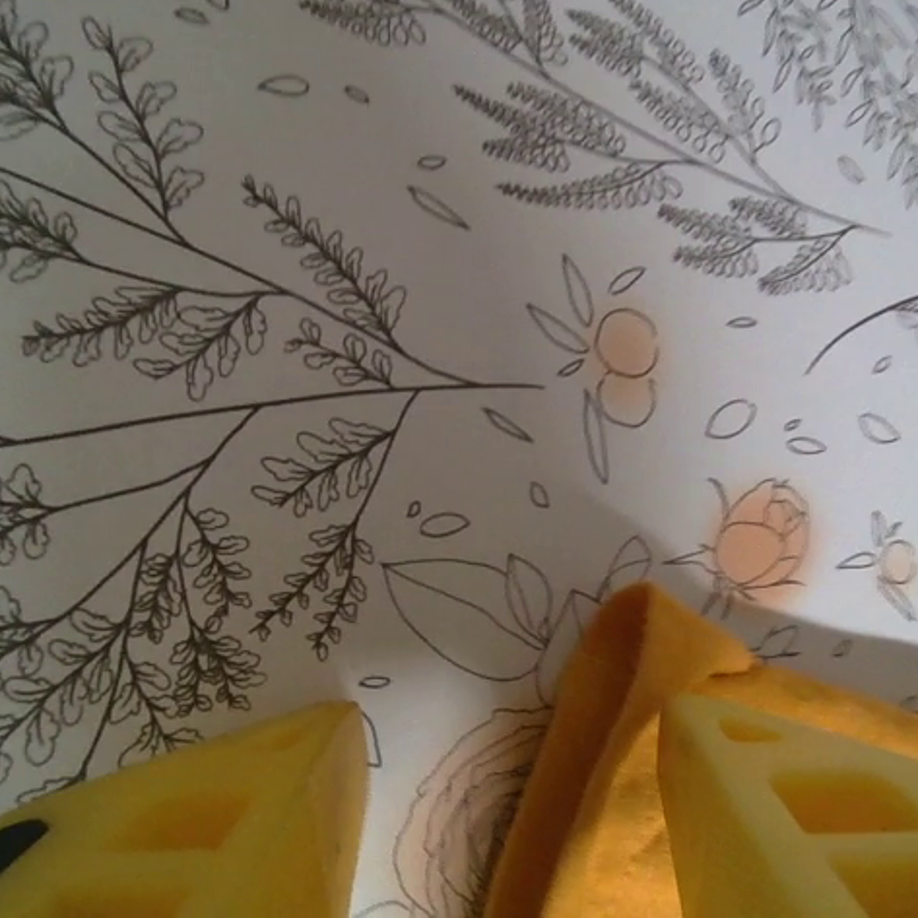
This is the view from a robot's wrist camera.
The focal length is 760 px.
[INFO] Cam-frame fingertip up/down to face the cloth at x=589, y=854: down
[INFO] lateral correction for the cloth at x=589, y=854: right
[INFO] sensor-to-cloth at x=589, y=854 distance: 10 cm
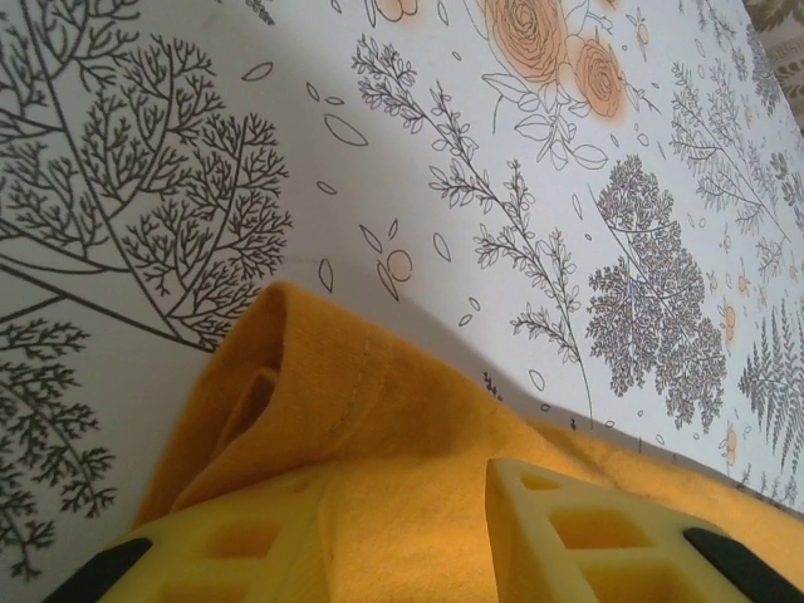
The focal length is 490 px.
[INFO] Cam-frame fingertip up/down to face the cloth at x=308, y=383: up
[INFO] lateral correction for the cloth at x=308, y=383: left
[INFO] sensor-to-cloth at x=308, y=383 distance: 9 cm
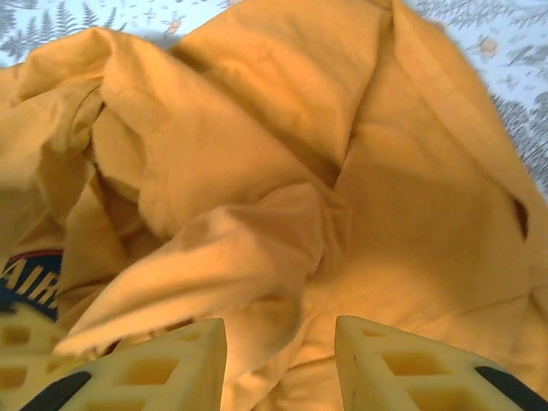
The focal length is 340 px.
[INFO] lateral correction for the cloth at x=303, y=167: right
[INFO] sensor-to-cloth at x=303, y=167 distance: 23 cm
